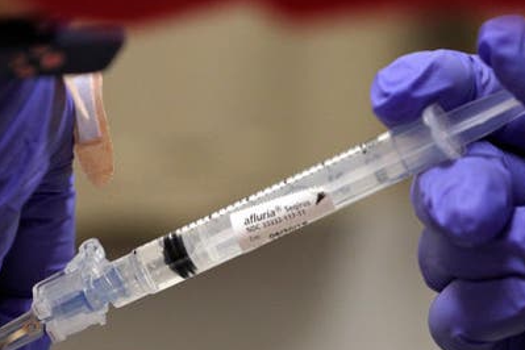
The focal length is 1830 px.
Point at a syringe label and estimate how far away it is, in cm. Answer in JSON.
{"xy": [279, 216], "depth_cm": 38.4}
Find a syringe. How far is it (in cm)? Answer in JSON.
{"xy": [244, 225], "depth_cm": 38.7}
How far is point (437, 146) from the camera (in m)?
0.378
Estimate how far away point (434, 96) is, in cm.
38.1
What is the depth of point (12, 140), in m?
0.358
